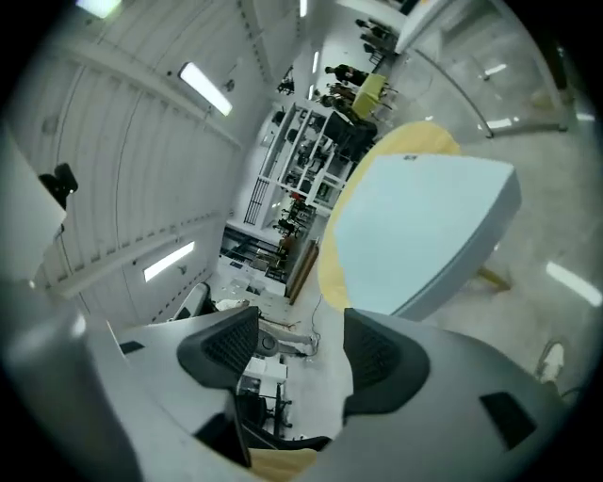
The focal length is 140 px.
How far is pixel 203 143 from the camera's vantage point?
2.191 meters

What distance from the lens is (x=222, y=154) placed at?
9.972ft

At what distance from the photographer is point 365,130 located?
1.559 m

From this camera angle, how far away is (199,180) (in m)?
2.638

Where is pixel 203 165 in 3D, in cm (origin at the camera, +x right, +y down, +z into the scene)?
(-210.8, -162.1, 252.9)

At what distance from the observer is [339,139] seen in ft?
7.419

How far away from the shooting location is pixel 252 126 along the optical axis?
3.303 metres

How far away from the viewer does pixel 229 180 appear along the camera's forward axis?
3.771 m

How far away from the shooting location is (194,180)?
2489 mm

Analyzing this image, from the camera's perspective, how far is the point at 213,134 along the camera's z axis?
7.597 feet

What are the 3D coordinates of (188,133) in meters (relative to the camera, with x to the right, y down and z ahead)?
(-1.903, -1.825, 1.713)

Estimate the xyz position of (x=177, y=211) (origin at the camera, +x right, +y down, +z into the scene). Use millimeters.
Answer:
(-2488, -581, 2338)
